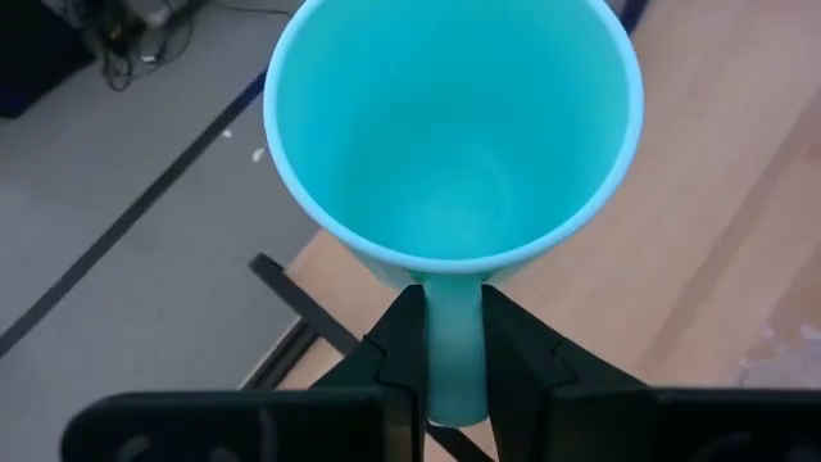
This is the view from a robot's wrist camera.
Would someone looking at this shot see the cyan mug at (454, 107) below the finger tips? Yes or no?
No

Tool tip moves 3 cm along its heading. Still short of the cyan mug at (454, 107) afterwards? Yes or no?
Yes

